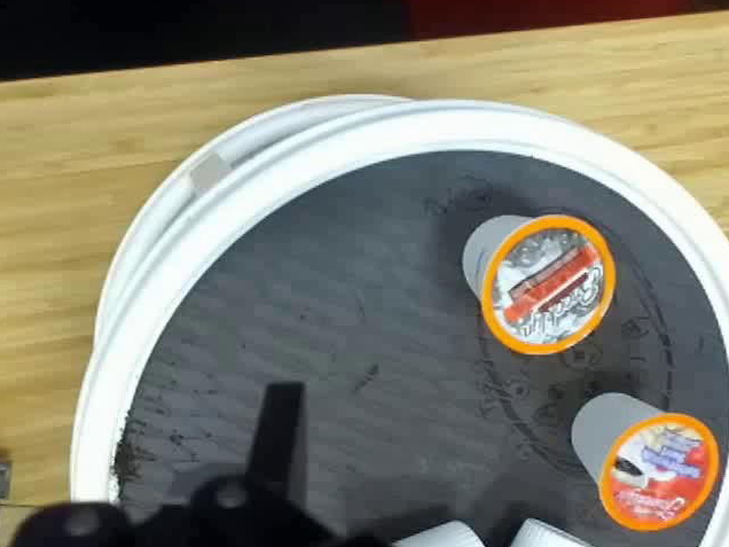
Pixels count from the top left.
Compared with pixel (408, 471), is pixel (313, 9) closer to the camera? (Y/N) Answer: N
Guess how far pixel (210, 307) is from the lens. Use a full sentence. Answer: Relative to the camera, pixel (210, 307) sits at a depth of 12.3 inches.
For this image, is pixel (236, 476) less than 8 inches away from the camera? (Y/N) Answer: Y
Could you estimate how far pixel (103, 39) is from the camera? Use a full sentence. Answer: Looking through the camera, pixel (103, 39) is about 47.5 inches away.
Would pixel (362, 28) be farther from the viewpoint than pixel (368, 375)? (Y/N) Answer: Y
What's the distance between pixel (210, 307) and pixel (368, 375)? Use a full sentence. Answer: From pixel (210, 307) to pixel (368, 375) it is 2.7 inches.
